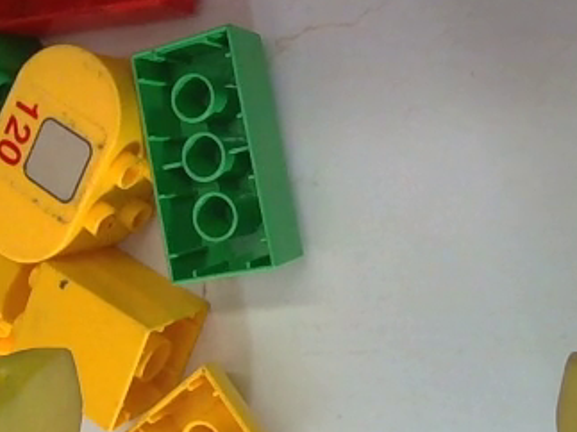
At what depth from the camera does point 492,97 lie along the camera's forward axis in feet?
0.57

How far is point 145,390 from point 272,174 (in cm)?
7.1

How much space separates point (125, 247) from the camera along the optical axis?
8.72 inches

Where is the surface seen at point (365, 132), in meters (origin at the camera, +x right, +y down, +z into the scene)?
(0.021, -0.023, 0.189)

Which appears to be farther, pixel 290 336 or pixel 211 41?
pixel 290 336

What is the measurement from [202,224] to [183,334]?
40mm

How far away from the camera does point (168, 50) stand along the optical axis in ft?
0.61

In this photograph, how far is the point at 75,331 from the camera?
193 millimetres

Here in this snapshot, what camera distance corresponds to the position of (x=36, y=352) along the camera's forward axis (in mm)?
91

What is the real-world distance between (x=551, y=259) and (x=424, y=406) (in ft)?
0.17

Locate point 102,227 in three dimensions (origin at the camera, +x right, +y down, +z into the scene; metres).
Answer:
(-0.051, 0.003, 0.195)

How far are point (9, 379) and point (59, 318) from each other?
115mm

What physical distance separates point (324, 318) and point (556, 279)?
0.206 feet

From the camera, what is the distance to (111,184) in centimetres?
19.3

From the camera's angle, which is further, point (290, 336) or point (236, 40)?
point (290, 336)

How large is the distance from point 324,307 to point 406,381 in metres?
0.03

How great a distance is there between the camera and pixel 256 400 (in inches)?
8.26

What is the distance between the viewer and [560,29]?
16.7 cm

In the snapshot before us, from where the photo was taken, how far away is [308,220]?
198 millimetres

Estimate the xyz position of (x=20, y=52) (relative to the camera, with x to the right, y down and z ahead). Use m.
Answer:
(-0.082, -0.050, 0.212)
